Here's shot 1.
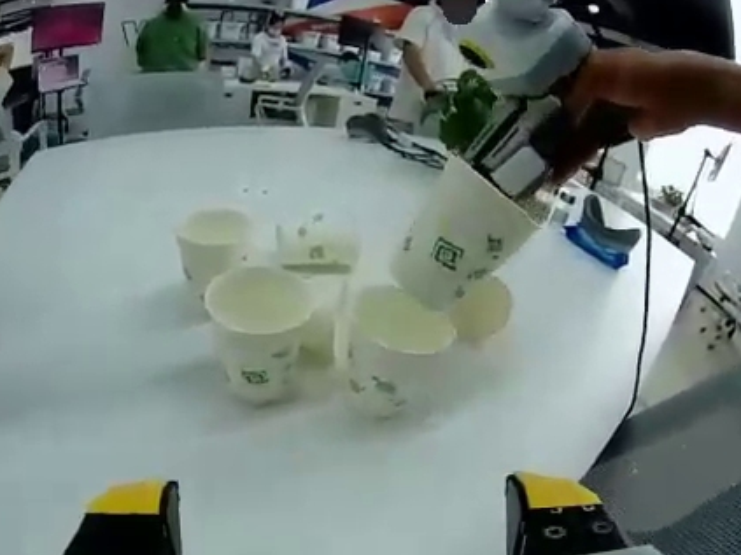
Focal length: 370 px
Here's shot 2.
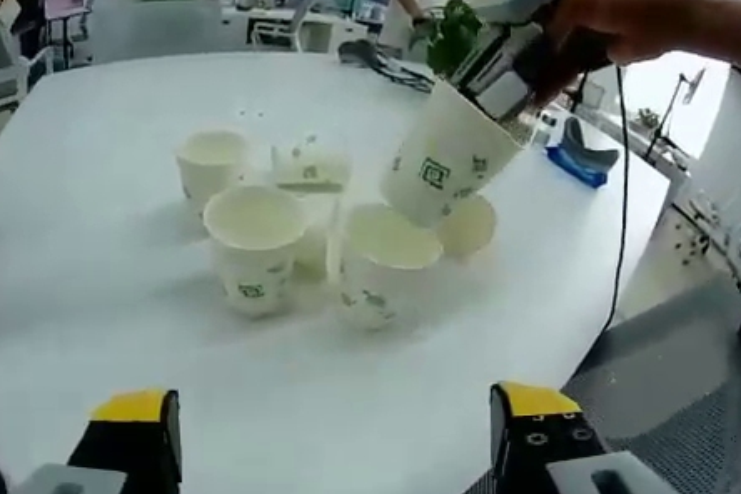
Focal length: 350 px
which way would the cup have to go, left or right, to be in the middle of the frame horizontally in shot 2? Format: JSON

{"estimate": "right"}

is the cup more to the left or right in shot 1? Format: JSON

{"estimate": "left"}

